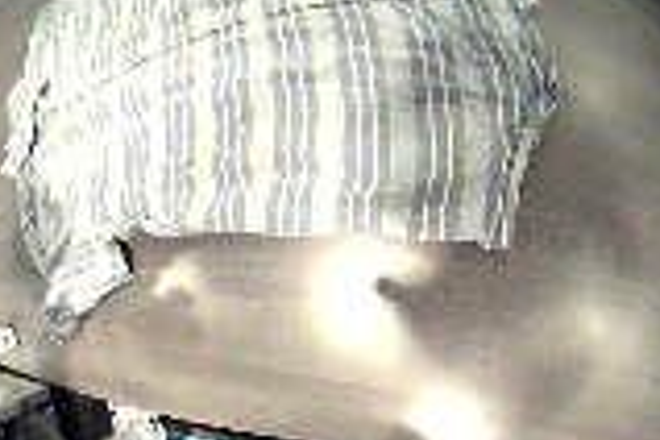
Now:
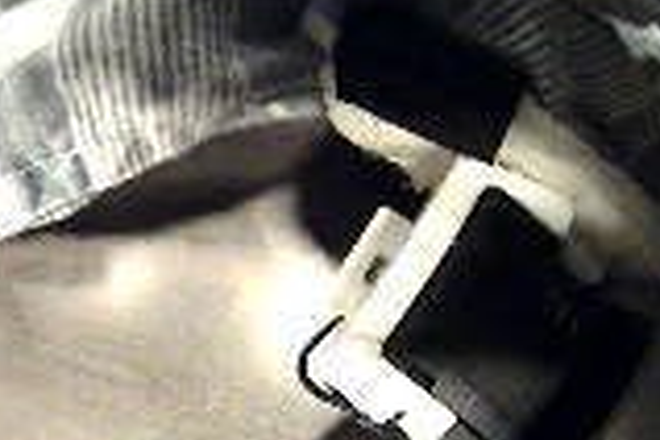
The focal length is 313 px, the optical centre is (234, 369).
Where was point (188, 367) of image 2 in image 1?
[297, 247]
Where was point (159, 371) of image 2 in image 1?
[283, 253]
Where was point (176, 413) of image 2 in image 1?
[292, 271]
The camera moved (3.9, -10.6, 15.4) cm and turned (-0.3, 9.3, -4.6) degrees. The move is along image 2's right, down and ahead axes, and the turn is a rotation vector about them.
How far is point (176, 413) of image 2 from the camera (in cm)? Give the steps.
In image 1: (292, 271)
Lens distortion: small
With the camera's turn undone = (292, 271) rotated by (0.3, -9.3, 4.6) degrees = (248, 274)
Parallax in y = 274 − 413 = -139 px
Pixels from centre = 274 − 369 = -95 px
Depth = (focal length × move down − pixels from centre × move ahead) / parallax = (313 × (-10.6) − (-95) × 15.4) / (-139) = (-3317.8 − (-1463)) / (-139) = -1854.8 / (-139) = 13.3 cm
